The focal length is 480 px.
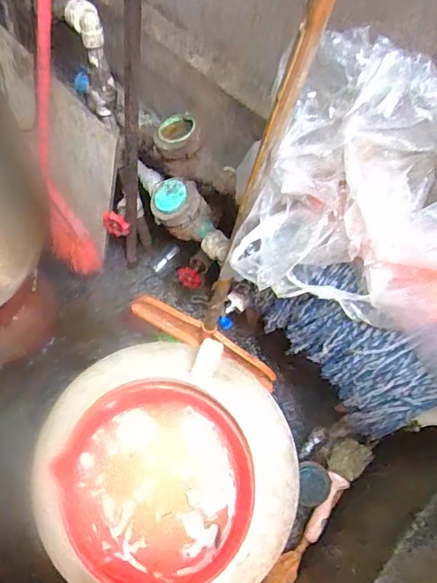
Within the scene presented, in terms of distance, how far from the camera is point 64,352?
3.508 feet

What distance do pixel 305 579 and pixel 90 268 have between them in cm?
75.3

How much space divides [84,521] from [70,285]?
69.2 cm

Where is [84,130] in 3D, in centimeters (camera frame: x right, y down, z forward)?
(-23.6, -28.1, 84.6)

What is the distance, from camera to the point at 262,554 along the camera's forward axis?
1.936 ft

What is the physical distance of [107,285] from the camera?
1.109 m

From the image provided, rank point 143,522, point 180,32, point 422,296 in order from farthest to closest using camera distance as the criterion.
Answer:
point 180,32 > point 422,296 > point 143,522

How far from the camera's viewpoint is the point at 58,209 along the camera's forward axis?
3.339ft

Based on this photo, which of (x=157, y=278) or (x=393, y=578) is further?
(x=157, y=278)

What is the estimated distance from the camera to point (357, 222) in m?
0.555

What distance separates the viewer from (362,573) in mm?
693

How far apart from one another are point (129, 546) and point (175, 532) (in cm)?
4.9

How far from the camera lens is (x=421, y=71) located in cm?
45.3

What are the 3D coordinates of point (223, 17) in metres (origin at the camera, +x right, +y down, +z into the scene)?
(0.005, -0.374, 0.682)

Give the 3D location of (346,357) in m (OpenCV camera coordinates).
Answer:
(0.172, 0.091, 0.669)

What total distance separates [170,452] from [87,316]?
0.629 metres

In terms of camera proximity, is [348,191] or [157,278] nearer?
[348,191]

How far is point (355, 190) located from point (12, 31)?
2.379 feet

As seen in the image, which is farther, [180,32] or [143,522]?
[180,32]

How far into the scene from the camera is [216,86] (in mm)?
728

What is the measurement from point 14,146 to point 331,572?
2.524 ft

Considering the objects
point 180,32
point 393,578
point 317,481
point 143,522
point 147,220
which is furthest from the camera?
point 147,220

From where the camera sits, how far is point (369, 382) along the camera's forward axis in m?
0.670
